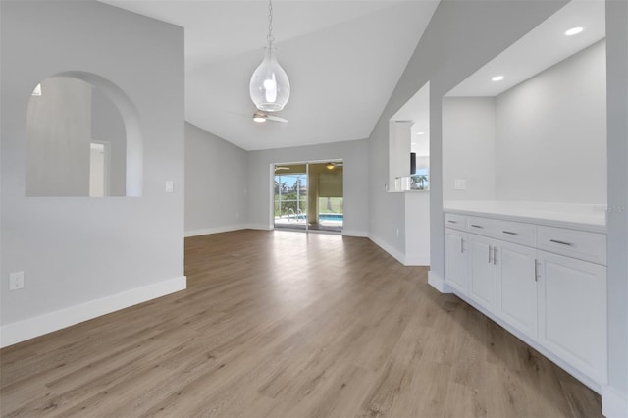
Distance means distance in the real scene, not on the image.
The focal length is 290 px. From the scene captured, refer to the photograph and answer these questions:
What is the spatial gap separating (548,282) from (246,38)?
12.8ft

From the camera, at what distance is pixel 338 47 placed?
13.3 ft

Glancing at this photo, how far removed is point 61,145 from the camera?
444cm

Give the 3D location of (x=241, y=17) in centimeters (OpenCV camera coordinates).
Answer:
(-78, -206, 314)

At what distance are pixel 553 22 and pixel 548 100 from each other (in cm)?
89

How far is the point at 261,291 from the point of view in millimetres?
3148

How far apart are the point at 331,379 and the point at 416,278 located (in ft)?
7.71

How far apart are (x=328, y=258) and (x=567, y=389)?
3.48 metres

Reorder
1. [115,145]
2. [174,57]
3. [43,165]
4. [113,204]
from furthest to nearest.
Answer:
[115,145] → [43,165] → [174,57] → [113,204]

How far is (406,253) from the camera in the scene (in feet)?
14.1

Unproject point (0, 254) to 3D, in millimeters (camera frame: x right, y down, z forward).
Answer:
(-2153, 313, 2008)

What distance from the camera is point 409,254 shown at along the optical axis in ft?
14.1

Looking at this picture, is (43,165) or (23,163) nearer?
(23,163)

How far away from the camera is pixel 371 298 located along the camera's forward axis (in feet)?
9.61

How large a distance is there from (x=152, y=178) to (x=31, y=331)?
1.52 metres

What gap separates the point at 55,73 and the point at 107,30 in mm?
620

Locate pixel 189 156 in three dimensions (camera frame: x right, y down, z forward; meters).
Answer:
(-3.21, -1.36, 7.56)

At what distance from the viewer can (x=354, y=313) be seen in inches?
101

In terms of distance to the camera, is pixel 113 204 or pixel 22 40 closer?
pixel 22 40

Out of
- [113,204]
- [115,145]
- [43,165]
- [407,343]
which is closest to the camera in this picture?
[407,343]

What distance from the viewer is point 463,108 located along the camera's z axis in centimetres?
315

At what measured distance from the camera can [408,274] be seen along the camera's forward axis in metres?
3.84

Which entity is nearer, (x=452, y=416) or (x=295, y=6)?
(x=452, y=416)
